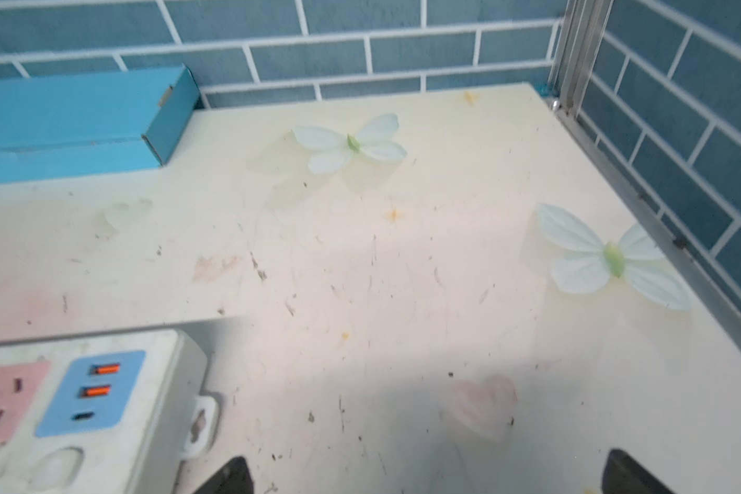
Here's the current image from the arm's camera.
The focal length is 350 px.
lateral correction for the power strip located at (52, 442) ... Left.
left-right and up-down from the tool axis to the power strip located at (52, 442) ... 0.15 m left, then 0.04 m down.
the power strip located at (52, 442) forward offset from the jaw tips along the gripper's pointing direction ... 0.04 m.
